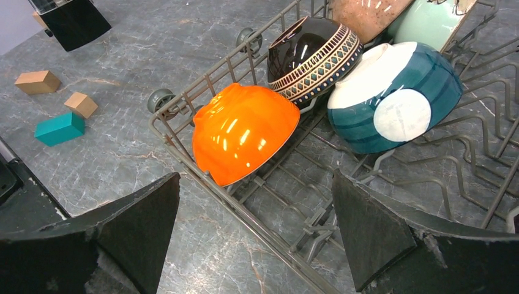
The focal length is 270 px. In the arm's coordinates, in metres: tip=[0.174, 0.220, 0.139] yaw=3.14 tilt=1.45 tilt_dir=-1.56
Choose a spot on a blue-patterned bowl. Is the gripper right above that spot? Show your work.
Blue-patterned bowl: at (395, 96)
Where the gripper would land: (274, 234)
Offset right in the image ≈ 0.105 m
Offset up in the image ≈ 0.075 m
Image right, in the arm's axes = (cos(yaw), sin(yaw)) = (cos(3.14), sin(3.14)) = (-1.000, 0.002)
Image up, in the arm's axes = (-sin(yaw), cos(yaw)) = (-0.002, -1.000)
Move = offset right × image right + offset up × image up = 0.105 × (-1.000, 0.002) + 0.075 × (-0.002, -1.000) = (-0.105, -0.075) m
Target = tip + move = (0.174, 0.220) + (-0.105, -0.075) = (0.069, 0.145) m
Distance to move = √((-0.105)² + (-0.075)²) = 0.129 m
Lined up (within 0.02 m)? 0.129 ≥ 0.02, so no
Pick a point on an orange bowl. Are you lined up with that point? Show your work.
Orange bowl: at (245, 122)
Where the gripper would land: (274, 234)
Offset right in the image ≈ -0.014 m
Offset up in the image ≈ 0.068 m
Image right, in the arm's axes = (cos(yaw), sin(yaw)) = (cos(3.14), sin(3.14)) = (-1.000, 0.002)
Image up, in the arm's axes = (-sin(yaw), cos(yaw)) = (-0.002, -1.000)
Move = offset right × image right + offset up × image up = -0.014 × (-1.000, 0.002) + 0.068 × (-0.002, -1.000) = (0.014, -0.068) m
Target = tip + move = (0.174, 0.220) + (0.014, -0.068) = (0.188, 0.152) m
Distance to move = √(0.014² + (-0.068)²) = 0.069 m
Lined up (within 0.02 m)? 0.069 ≥ 0.02, so no
